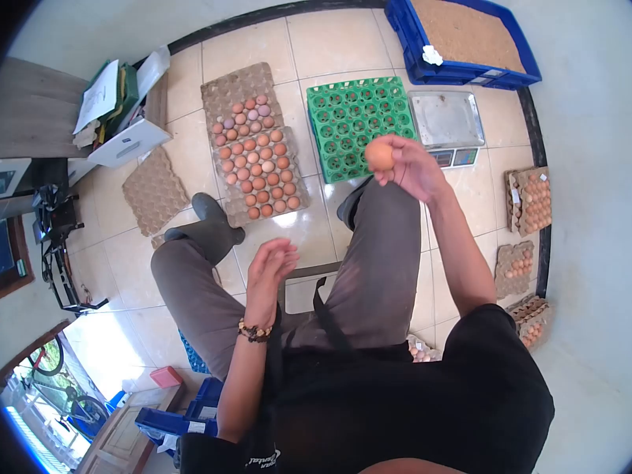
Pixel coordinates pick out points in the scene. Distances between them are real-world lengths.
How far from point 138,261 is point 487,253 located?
174.2cm

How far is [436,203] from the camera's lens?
0.355 metres

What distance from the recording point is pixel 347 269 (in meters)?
0.450

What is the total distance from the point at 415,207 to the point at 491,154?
859 millimetres

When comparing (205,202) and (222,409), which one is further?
(205,202)

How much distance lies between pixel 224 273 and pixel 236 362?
0.677 metres

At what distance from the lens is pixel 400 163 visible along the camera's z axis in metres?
0.370

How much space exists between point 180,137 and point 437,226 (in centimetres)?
100.5

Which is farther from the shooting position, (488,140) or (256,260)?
(488,140)

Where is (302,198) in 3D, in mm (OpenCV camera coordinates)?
(-48, -135, 848)

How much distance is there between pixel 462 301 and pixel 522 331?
1008 mm

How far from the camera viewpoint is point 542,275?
0.961 metres

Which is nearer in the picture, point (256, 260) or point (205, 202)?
point (256, 260)

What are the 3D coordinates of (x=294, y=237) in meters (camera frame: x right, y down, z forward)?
(-0.084, 0.002, 0.937)

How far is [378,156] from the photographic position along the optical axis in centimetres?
32.1

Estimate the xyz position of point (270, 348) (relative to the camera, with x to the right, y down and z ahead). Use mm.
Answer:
(-84, 200, 400)

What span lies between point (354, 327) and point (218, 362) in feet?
0.892

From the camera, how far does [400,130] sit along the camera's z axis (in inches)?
24.30

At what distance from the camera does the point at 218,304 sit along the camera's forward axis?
0.440 m

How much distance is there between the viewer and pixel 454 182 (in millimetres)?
897

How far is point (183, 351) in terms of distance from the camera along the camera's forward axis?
1.009 m
